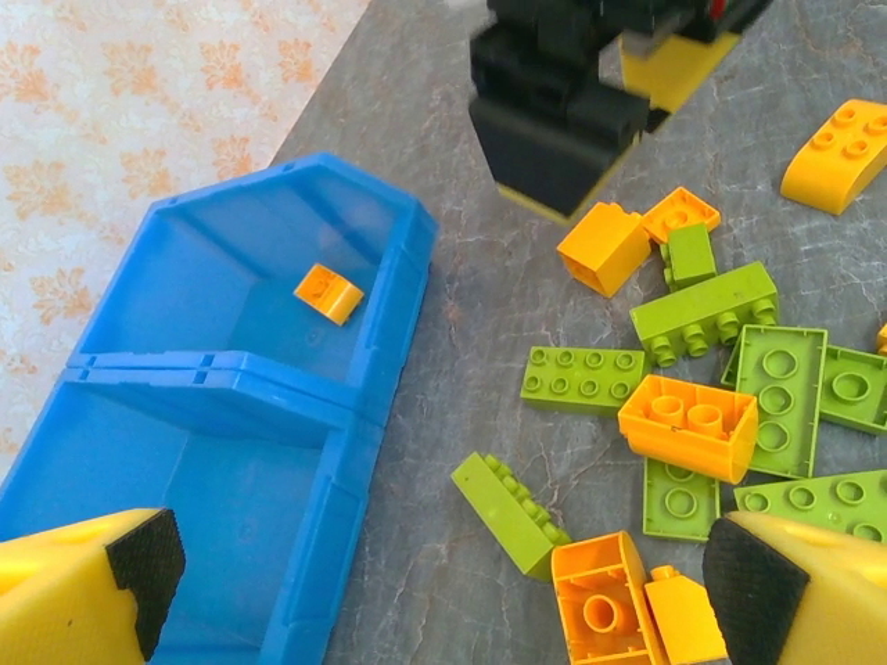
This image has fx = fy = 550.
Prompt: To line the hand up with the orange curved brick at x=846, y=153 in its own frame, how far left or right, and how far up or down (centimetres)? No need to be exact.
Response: You'd move 20 cm right and 4 cm up.

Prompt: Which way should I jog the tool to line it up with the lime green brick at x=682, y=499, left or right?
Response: Hmm, right.

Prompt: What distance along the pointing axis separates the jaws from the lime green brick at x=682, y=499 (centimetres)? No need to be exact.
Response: The lime green brick at x=682, y=499: 12 cm.

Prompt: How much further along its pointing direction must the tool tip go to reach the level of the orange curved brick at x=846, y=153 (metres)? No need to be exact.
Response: 0.22 m ahead.

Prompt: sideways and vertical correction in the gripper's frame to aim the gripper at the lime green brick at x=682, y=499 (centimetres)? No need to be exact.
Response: The gripper should go 11 cm right and 10 cm down.

